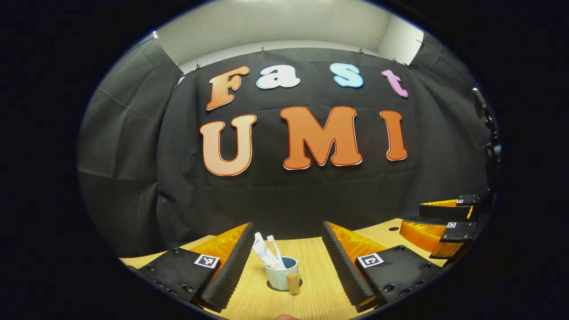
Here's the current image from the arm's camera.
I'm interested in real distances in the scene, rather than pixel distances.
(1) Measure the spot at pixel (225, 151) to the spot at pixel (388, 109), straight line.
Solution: about 93.9 centimetres
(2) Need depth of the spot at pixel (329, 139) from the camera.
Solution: about 61.7 centimetres
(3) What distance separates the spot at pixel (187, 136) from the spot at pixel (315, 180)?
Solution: about 73.3 centimetres
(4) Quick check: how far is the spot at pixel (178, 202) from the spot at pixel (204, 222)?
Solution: about 18.7 centimetres
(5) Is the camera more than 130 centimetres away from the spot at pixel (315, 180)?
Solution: nope
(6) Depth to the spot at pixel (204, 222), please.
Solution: about 61.6 centimetres
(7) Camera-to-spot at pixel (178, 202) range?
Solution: about 56.8 centimetres
